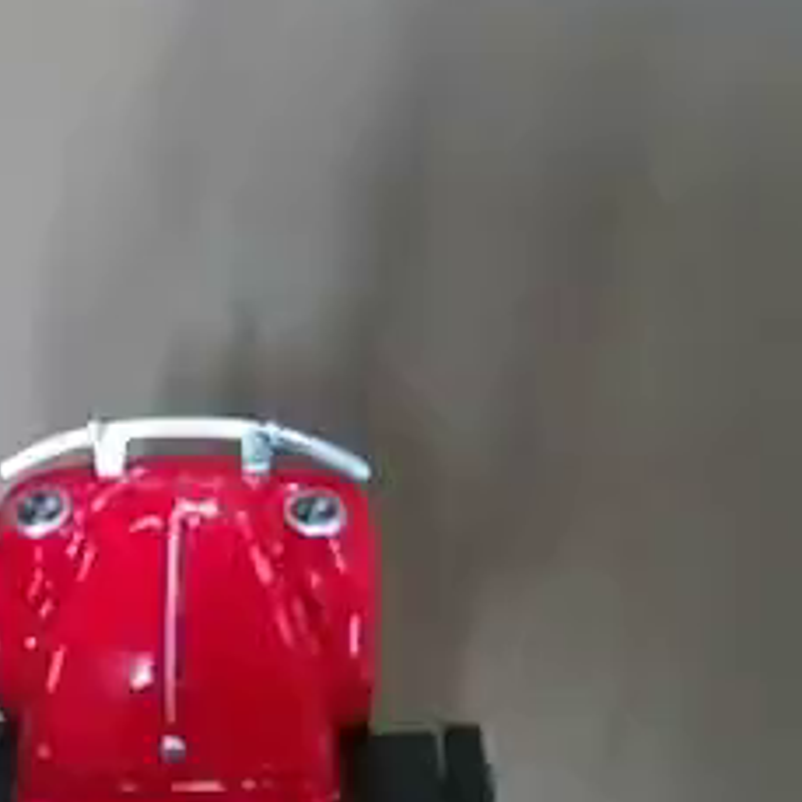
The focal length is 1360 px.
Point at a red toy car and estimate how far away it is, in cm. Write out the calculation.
Location: (180, 642)
Edges: (19, 800), (337, 800)
Apparent size = 337 - 19 = 318 px
Physical size: about 2.9 cm
Distance from the camera = focal length * physical size / apparent size = 1360 * 2.9 / 318 = 12.4 cm
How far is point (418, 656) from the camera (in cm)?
21.4
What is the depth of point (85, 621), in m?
0.127
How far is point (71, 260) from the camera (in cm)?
21.5
